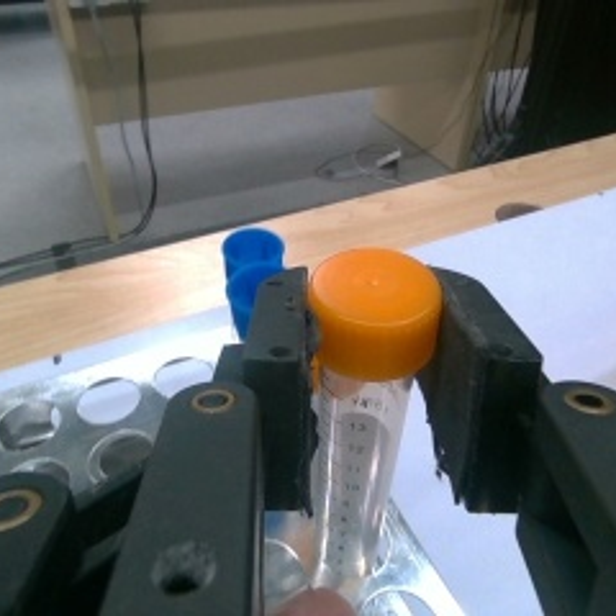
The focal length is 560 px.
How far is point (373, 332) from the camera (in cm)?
9.0
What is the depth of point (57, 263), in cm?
151.0
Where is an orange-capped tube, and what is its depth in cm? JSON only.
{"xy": [373, 288], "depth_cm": 9.7}
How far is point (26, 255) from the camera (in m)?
1.54
